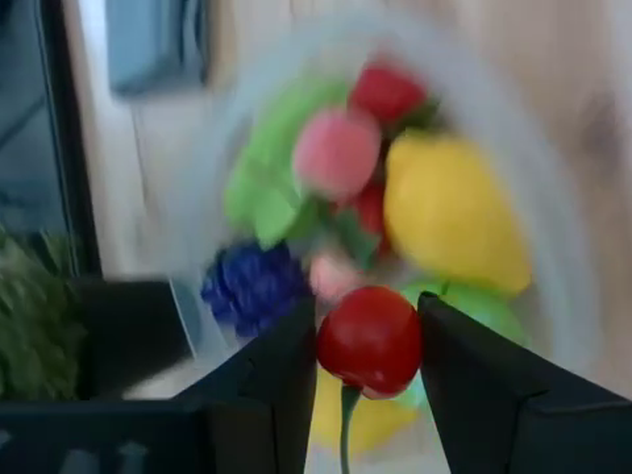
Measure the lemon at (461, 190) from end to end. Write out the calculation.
Physical size ≈ 4.5 cm
Endpoints: (454, 279), (465, 140)
Apparent size = √((465 - 454)² + (279 - 140)²) = 139 px
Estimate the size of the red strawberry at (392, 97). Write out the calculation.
Physical size ≈ 2.5 cm
Endpoints: (358, 78), (414, 110)
Apparent size = √((414 - 358)² + (110 - 78)²) = 64 px
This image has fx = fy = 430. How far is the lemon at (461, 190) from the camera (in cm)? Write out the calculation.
Distance from the camera = focal length × physical size / apparent size = 430 × 4.5 / 139 = 13.9 cm
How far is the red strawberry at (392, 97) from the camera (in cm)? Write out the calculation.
Distance from the camera = focal length × physical size / apparent size = 430 × 2.5 / 64 = 16.8 cm
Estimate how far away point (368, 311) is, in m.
0.097
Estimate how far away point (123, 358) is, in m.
0.243
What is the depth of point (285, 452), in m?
0.065
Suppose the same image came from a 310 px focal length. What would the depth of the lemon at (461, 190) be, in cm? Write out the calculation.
Distance from the camera = focal length × physical size / apparent size = 310 × 4.5 / 139 = 10.0 cm
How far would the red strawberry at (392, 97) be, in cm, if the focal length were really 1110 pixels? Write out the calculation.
Distance from the camera = focal length × physical size / apparent size = 1110 × 2.5 / 64 = 43.4 cm
